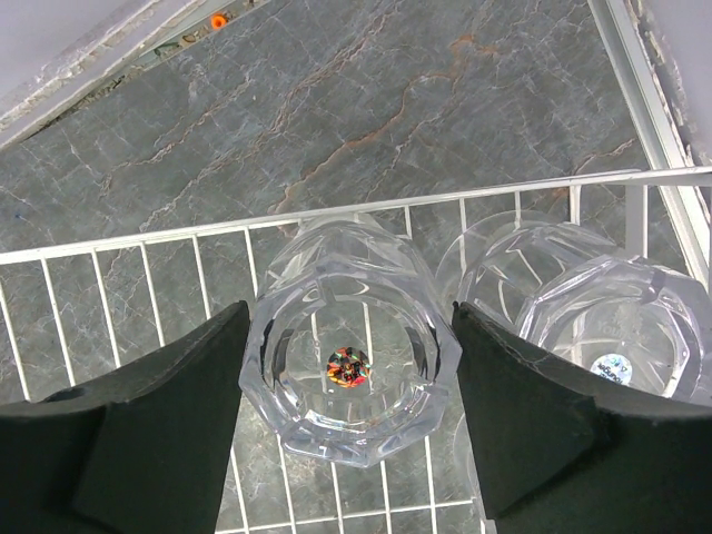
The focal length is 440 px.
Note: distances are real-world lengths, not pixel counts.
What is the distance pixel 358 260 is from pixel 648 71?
279mm

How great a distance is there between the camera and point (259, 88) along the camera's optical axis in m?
0.244

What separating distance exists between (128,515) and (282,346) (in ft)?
0.211

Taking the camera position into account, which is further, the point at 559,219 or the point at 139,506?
the point at 559,219

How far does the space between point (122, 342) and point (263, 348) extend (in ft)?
0.601

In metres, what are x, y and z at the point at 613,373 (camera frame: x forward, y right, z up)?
(0.133, 0.080, -0.032)

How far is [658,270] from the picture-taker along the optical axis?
0.125m

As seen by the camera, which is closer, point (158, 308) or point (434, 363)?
point (434, 363)

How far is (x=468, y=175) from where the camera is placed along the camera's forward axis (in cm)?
25.2

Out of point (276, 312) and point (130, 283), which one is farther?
point (130, 283)

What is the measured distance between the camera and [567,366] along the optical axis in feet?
0.306

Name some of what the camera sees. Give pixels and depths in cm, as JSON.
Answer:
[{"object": "cup", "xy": [350, 373], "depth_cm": 13.6}]

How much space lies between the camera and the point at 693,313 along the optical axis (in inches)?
5.00

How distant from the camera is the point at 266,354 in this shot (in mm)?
132

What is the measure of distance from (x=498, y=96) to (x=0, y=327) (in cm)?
33.2

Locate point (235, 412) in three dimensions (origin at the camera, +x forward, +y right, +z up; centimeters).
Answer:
(13.1, -3.6, -4.3)

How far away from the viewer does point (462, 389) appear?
5.45 inches

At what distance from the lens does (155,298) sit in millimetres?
263
